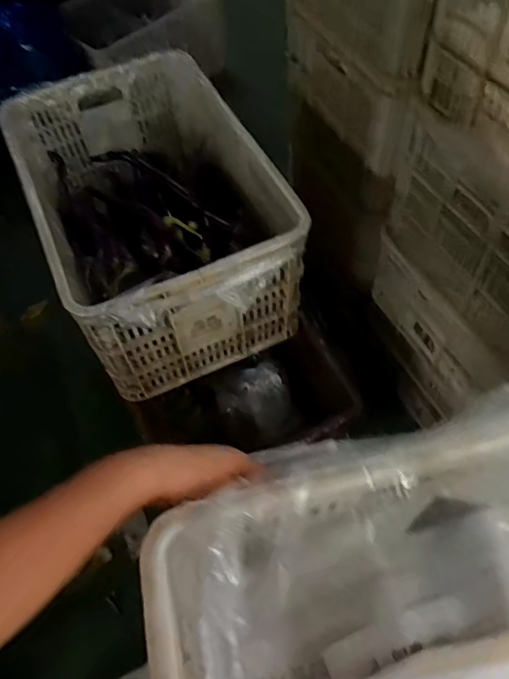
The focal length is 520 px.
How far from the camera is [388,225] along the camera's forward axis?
3.549 ft

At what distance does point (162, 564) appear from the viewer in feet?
1.144

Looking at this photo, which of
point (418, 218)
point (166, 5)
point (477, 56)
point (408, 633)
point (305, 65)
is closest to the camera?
point (408, 633)

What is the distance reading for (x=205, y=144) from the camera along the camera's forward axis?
3.540 ft

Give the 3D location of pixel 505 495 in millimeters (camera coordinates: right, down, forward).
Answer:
(175, 109, 370)

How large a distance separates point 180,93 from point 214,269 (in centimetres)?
57.0

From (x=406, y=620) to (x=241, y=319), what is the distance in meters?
0.702

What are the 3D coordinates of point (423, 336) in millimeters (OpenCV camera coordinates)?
(376, -6, 1167)

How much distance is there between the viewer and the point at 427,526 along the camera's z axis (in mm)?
382

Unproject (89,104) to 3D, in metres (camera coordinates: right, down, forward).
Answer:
(-0.350, -0.499, 1.091)

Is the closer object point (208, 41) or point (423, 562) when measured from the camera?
point (423, 562)

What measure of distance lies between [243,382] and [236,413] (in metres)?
0.078

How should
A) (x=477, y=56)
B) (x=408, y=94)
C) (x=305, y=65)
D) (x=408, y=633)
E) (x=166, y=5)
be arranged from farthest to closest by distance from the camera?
(x=166, y=5) → (x=305, y=65) → (x=408, y=94) → (x=477, y=56) → (x=408, y=633)

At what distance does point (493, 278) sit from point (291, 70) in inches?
25.86

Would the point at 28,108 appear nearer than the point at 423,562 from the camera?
No

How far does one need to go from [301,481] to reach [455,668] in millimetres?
141

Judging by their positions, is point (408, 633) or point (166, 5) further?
point (166, 5)

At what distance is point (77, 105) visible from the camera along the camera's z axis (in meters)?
1.078

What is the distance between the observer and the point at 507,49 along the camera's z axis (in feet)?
2.151

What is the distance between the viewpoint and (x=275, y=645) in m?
0.366

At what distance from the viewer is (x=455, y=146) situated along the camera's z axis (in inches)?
31.80

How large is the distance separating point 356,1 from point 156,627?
94.1cm

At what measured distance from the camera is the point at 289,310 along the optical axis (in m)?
1.035
